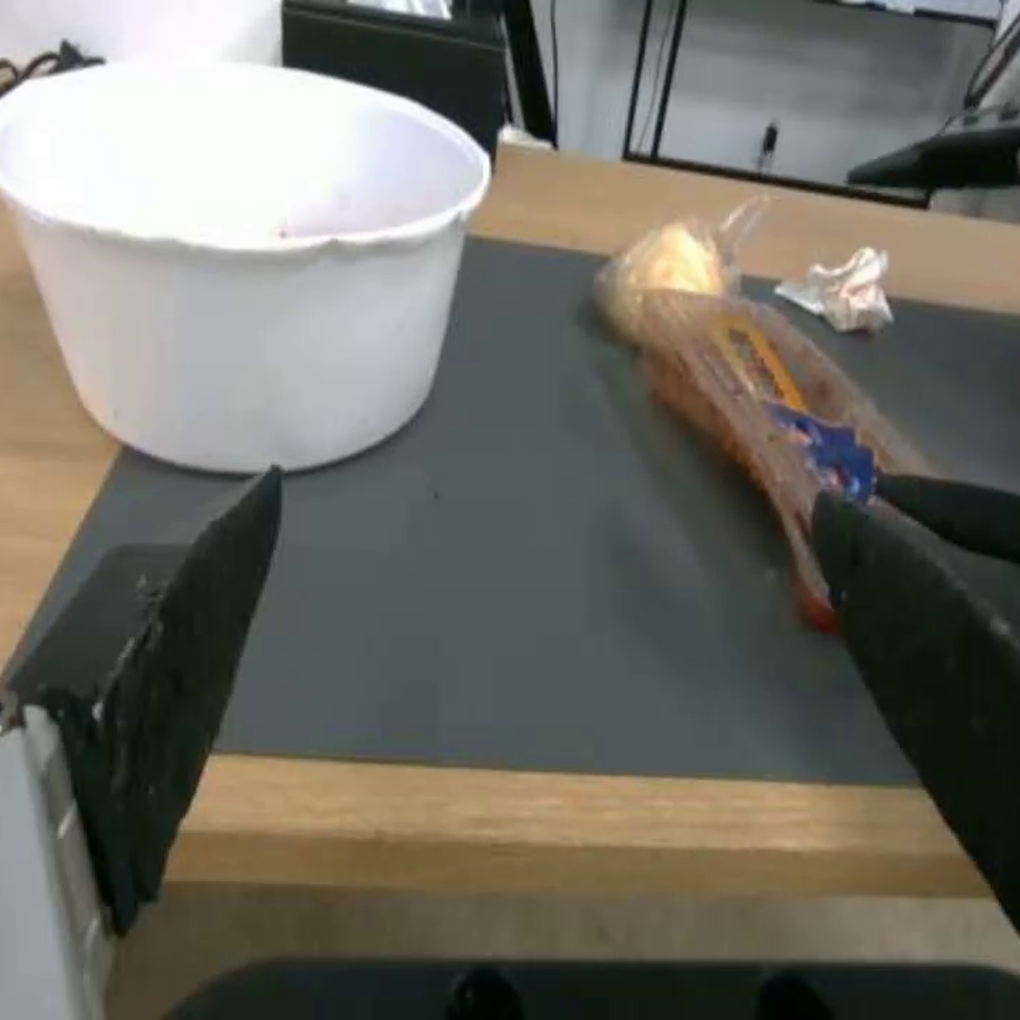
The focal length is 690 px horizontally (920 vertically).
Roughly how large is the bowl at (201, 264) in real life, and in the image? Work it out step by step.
Real span ≈ 20.7 cm
Opposite edges: (152, 455), (253, 65)
Apparent span = √((253 − 152)² + (455 − 65)²) = 403 px
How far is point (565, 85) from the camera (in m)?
2.851
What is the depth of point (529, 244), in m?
0.549
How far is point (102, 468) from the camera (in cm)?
30.4
